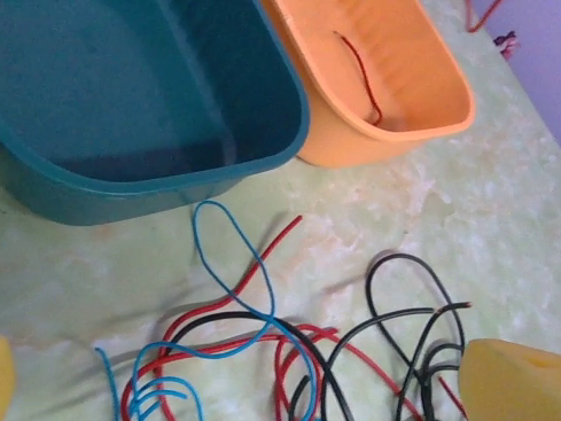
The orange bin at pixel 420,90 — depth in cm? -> 37.3 centimeters
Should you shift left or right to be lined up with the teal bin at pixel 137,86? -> left
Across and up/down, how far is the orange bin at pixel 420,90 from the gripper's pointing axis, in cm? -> right by 15.1 centimeters and down by 3.5 centimeters
